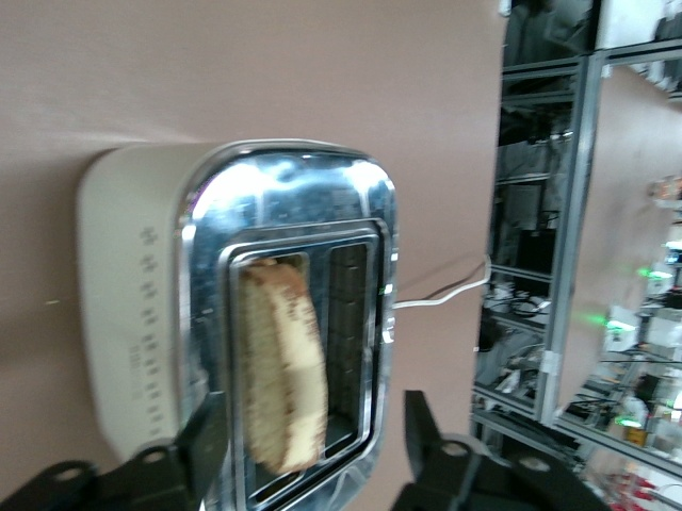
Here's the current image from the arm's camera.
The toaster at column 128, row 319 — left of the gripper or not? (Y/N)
Y.
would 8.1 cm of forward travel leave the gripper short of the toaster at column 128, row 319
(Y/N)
N.
